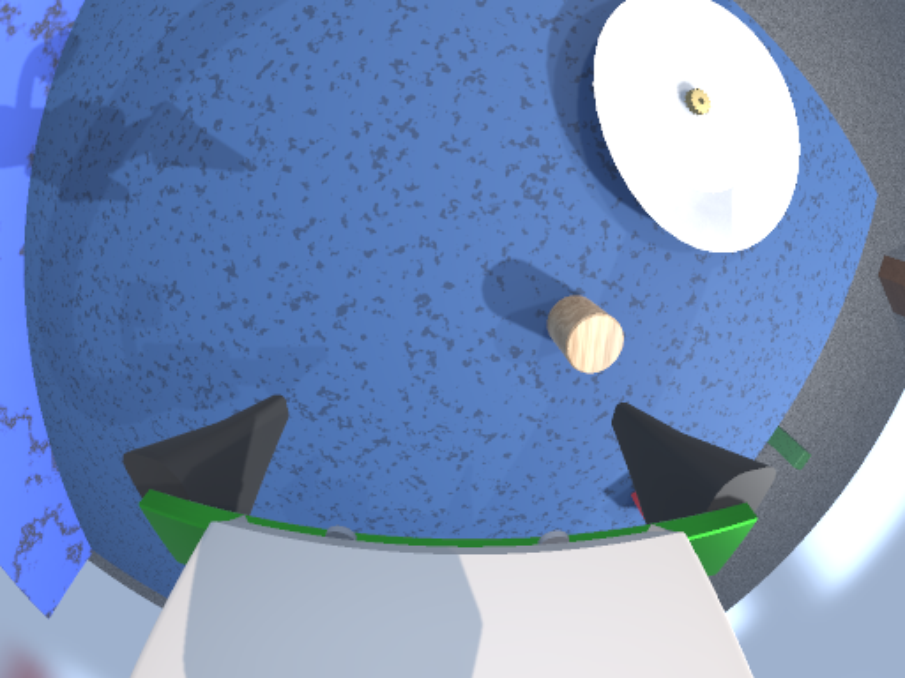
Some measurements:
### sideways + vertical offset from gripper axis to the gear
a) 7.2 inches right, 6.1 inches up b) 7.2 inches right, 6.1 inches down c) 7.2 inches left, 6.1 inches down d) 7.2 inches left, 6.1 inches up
a)

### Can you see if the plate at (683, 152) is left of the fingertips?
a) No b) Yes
a)

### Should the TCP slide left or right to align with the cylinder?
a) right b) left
a)

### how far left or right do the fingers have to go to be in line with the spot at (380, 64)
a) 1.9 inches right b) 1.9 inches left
b)

